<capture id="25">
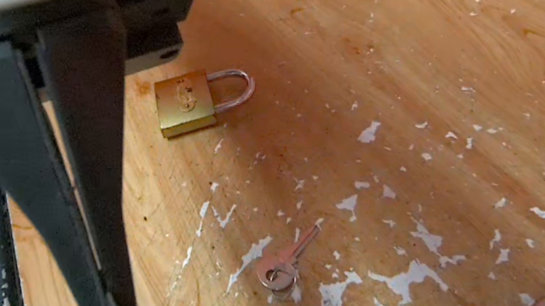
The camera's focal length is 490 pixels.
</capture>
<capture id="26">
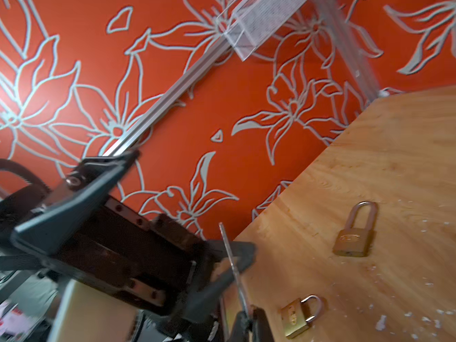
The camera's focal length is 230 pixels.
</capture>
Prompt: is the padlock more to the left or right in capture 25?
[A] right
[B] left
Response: B

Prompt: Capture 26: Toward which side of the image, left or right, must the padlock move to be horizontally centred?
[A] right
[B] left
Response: B

